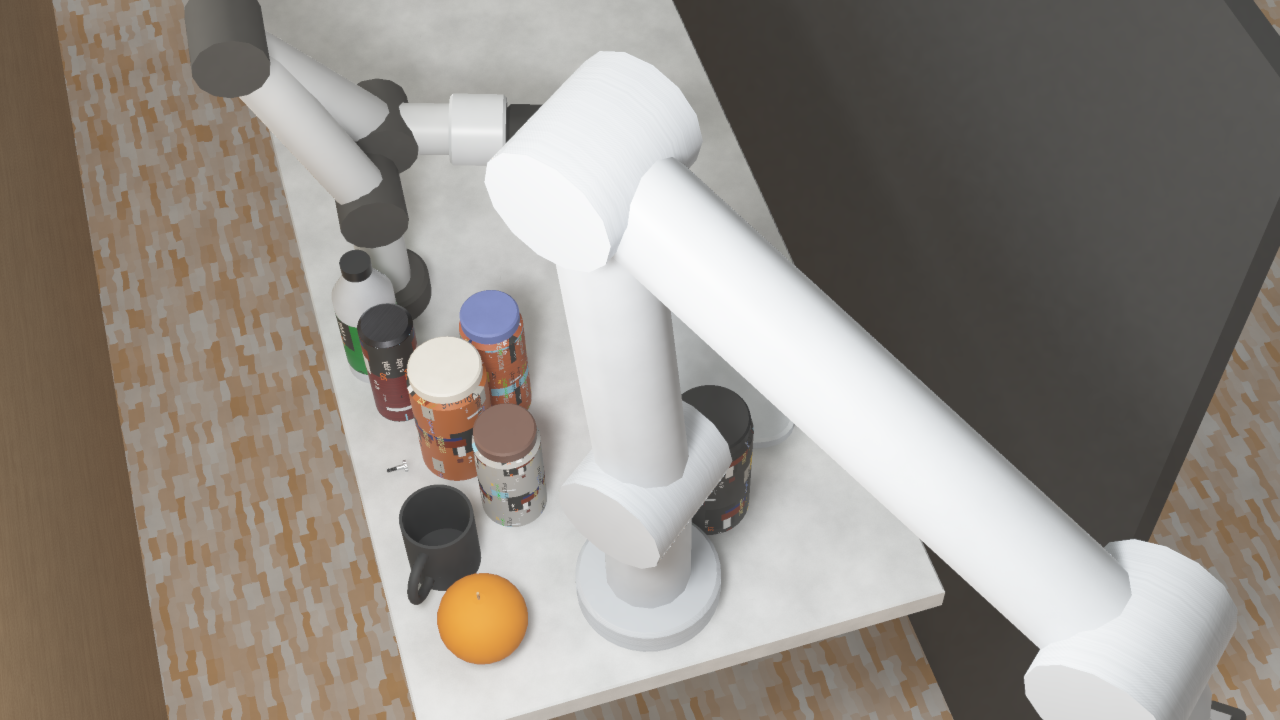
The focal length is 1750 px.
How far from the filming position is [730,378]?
5.822ft

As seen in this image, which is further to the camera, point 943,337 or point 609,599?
point 943,337

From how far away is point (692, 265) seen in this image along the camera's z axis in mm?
1146

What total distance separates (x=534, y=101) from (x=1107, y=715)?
3.611 feet

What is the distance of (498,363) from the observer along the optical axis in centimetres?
166.0

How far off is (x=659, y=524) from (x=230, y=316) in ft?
5.028

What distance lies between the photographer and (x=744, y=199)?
1.916 m

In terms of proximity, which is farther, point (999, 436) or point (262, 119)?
point (999, 436)

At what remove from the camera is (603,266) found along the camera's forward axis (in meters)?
1.211

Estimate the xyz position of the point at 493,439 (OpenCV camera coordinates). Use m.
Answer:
(-0.133, 0.072, 1.585)

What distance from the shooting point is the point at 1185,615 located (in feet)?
3.740

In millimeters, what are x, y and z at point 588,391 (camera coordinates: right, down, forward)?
(-40, 24, 1344)

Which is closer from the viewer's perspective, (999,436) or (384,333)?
(384,333)

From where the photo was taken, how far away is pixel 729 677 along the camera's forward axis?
2413mm

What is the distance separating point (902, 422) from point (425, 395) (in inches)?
23.03

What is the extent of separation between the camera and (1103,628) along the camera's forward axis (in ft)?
3.727

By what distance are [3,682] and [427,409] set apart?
17.28 inches

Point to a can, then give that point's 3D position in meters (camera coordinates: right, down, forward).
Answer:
[388, 357], at (-0.238, -0.002, 1.659)
